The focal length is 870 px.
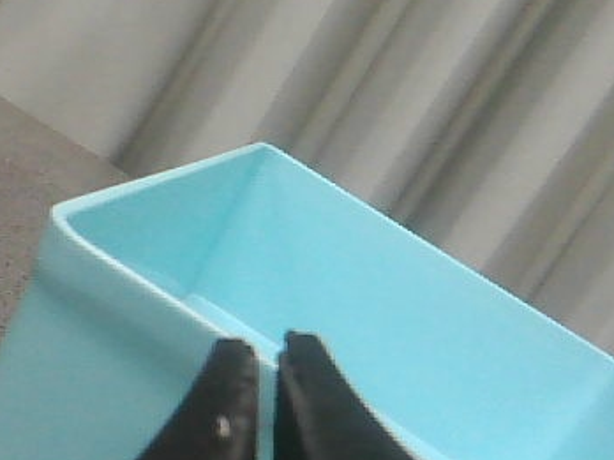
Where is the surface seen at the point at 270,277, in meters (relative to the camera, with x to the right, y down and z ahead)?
(-0.020, 0.027, 0.489)

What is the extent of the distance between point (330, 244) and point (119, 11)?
32.4 cm

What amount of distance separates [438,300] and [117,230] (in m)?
0.24

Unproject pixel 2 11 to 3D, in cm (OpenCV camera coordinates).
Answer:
(-24.9, -17.9, 69.6)

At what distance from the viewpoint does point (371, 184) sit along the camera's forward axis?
0.68 m

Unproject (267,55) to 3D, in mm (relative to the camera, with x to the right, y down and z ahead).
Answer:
(-31, -138, 680)

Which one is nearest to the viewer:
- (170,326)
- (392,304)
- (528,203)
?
(170,326)

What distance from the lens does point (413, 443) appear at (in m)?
0.49

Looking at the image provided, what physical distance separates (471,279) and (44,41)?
1.375 ft

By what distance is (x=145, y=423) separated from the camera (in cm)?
20.2

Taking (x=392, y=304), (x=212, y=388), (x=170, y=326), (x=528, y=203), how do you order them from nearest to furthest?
(x=212, y=388)
(x=170, y=326)
(x=392, y=304)
(x=528, y=203)

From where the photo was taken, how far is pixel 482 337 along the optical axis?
1.562ft

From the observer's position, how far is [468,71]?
67.1 cm

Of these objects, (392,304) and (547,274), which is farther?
(547,274)

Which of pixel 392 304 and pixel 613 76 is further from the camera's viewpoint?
pixel 613 76

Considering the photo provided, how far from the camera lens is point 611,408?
1.538ft

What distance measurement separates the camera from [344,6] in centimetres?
67.5

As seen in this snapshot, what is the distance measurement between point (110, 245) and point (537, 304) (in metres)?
0.51

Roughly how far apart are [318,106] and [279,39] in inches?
2.59

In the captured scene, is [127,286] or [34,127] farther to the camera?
[34,127]

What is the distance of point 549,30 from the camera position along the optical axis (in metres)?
0.69

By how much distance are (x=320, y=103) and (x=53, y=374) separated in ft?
1.73

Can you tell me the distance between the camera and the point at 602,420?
0.47 meters
